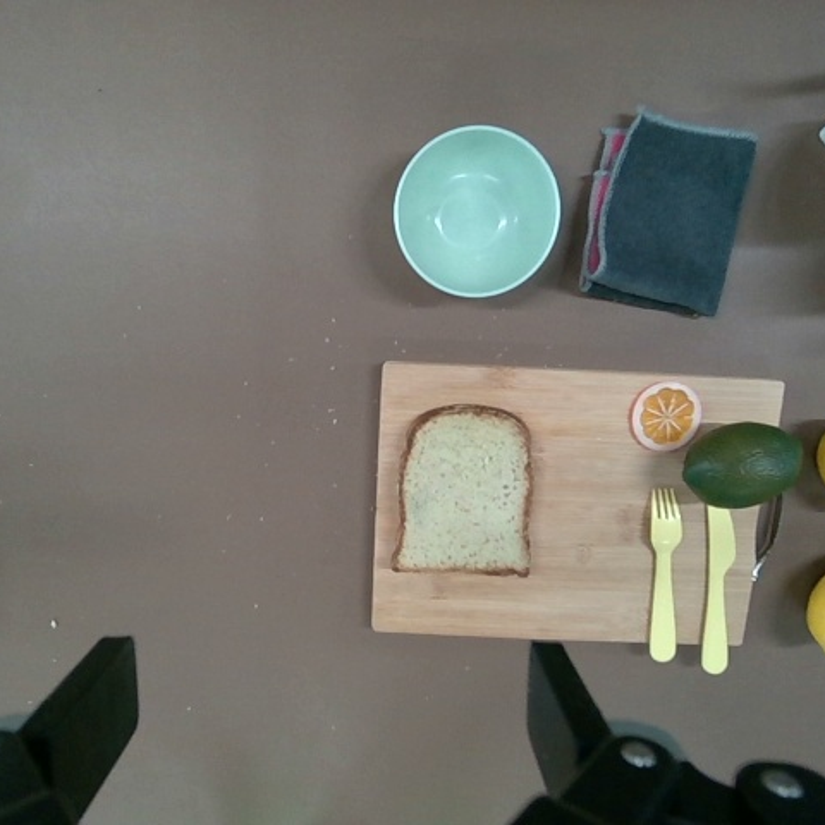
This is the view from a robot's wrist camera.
The orange slice at (666, 411) width?
A. 15 centimetres B. 6 centimetres C. 9 centimetres D. 24 centimetres
B
Out of the wooden cutting board at (586, 592) and the avocado at (739, 464), which one is the farther away?
A. the avocado B. the wooden cutting board
B
What's the straight distance from the yellow knife at (719, 523) over to the avocado at (739, 464)?
A. 2 centimetres B. 4 centimetres C. 8 centimetres
C
